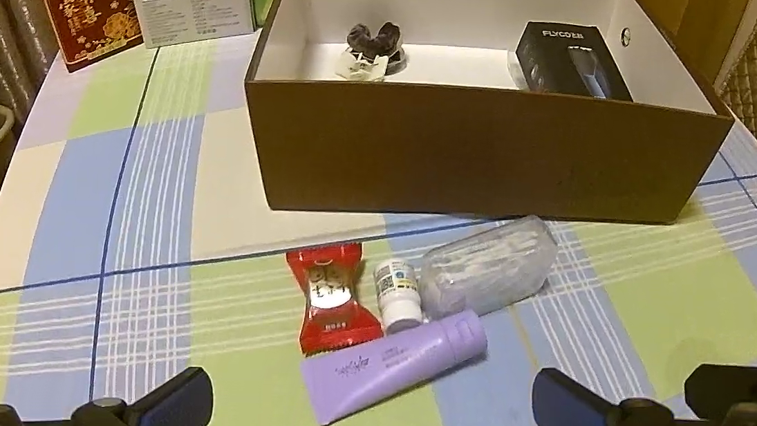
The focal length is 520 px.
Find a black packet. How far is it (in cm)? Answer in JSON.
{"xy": [569, 59], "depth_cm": 41.5}
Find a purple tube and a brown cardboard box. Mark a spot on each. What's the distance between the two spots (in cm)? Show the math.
Purple tube: at (346, 381), depth ≈ 30.0 cm
Brown cardboard box: at (450, 137), depth ≈ 32.8 cm
Gap in the image plane ≈ 16.5 cm
Depth gap = 32.8 - 30.0 = 2.8 cm
Total distance = √(gap in the image plane² + depth gap²) = √(16.5² + 2.8²) = 16.7 cm
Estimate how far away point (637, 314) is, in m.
0.343
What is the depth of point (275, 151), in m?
0.342
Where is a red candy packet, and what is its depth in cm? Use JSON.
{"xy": [334, 321], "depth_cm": 32.3}
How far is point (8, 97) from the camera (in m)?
1.338
